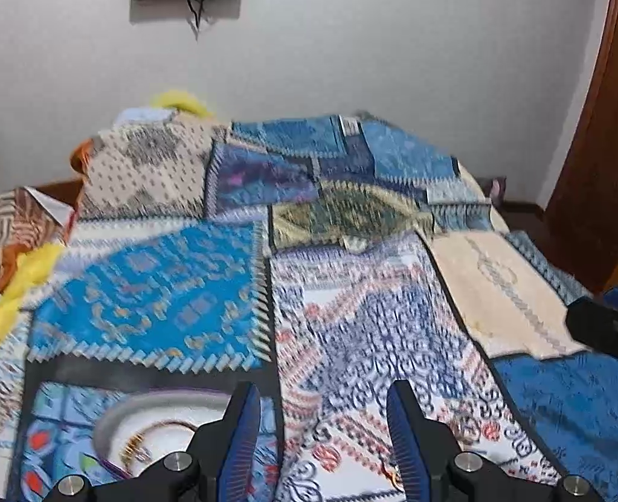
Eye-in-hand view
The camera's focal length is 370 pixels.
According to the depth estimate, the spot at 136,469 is 17.3 cm from the camera.
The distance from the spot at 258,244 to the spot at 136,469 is 30.6 cm.
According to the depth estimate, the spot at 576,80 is 159.4 cm from the camera.
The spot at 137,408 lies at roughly 20.5 cm from the camera.
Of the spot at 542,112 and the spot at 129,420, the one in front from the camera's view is the spot at 129,420.
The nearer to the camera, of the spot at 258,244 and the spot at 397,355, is the spot at 397,355.
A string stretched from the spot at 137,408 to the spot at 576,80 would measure 244.9 cm.
